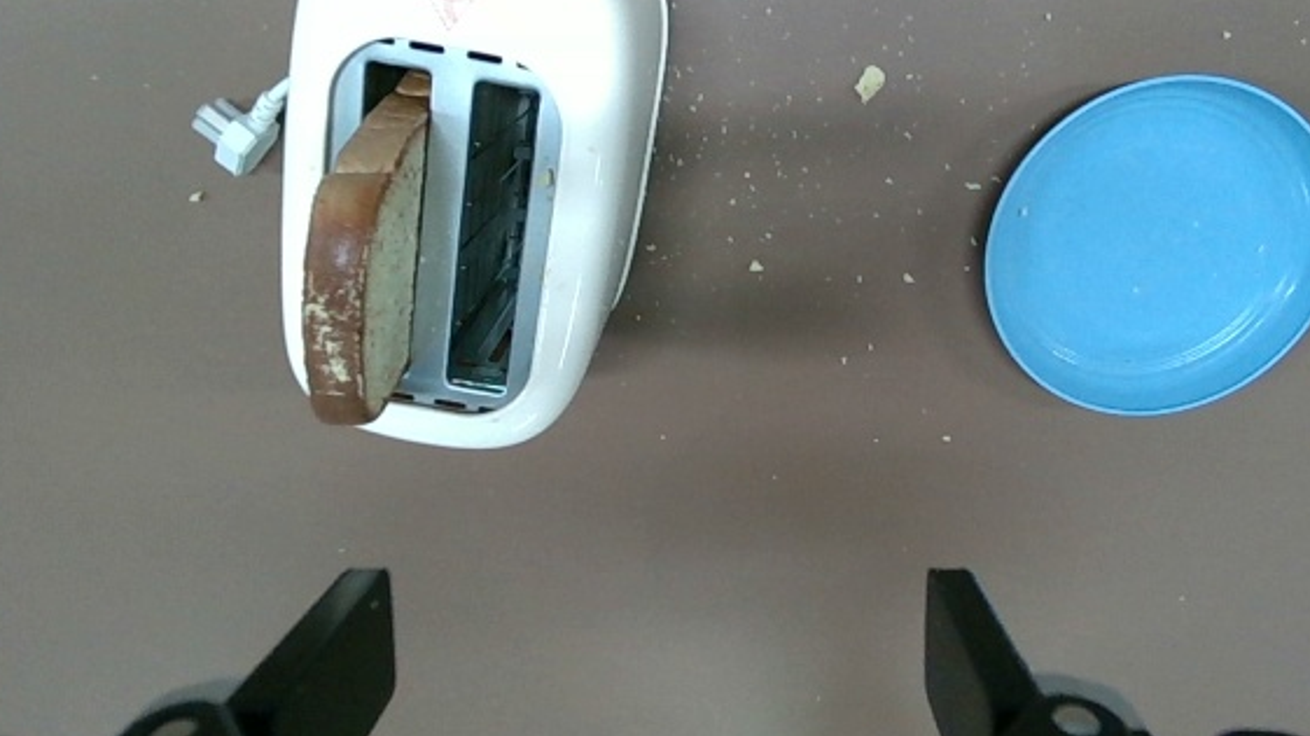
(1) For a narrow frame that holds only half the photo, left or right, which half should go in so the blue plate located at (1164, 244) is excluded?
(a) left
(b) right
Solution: (a) left
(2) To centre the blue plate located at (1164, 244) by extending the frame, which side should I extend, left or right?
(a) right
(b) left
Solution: (a) right
